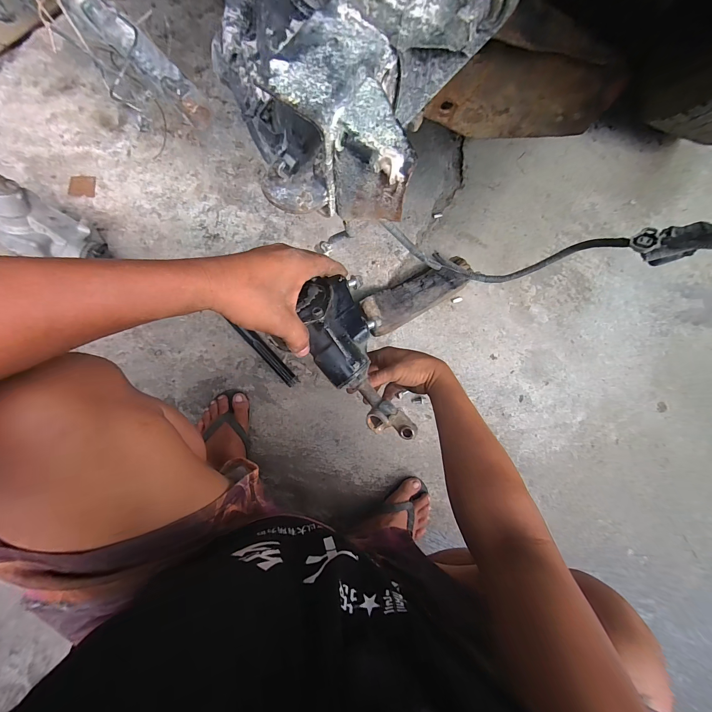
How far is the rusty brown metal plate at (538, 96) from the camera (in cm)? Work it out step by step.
Edge pixels: (424, 116), (627, 75)
Physical size ≈ 21.7 cm
Size in pixels = sqrt((627 - 424)^2 + (116 - 75)^2) = 207 px
Focal length ≈ 310 px
Distance from the camera = focal length * physical size / size in pixels = 310 * 21.7 / 207 = 32.5 cm
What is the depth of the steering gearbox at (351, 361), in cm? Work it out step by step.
Edge pixels: (325, 276), (401, 438)
Physical size ≈ 19.3 cm
Size in pixels = sqrt((401 - 325)^2 + (438 - 276)^2) = 179 px
Distance from the camera = focal length * physical size / size in pixels = 310 * 19.3 / 179 = 33.4 cm
